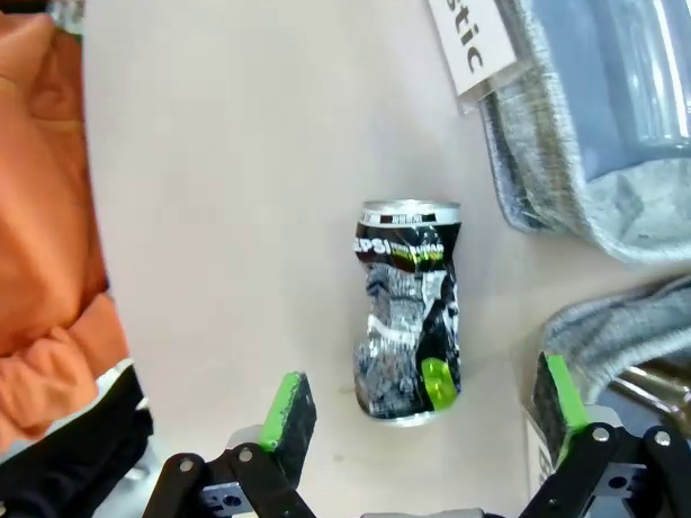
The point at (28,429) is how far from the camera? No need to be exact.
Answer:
About 27 centimetres.
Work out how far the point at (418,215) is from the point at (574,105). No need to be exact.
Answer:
About 12 centimetres.
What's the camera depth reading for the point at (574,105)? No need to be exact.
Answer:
About 21 centimetres.
